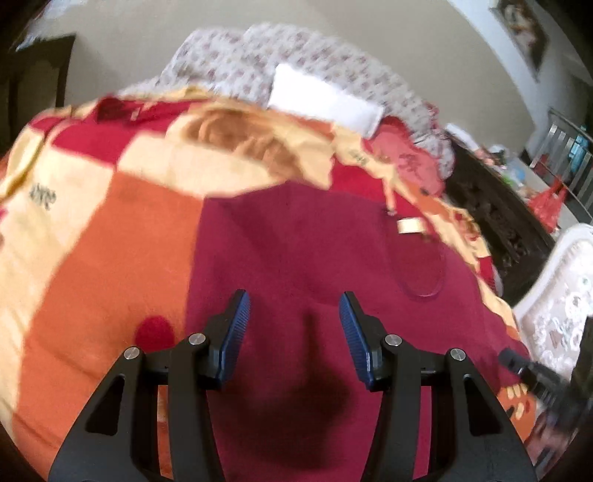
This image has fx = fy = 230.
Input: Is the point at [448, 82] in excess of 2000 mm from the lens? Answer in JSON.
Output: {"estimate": false}
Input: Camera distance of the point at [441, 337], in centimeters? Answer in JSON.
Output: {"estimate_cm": 18.6}
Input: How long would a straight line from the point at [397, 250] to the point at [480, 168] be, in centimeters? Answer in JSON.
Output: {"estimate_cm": 120.2}
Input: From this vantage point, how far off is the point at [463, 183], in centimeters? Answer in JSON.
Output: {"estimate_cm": 100.0}
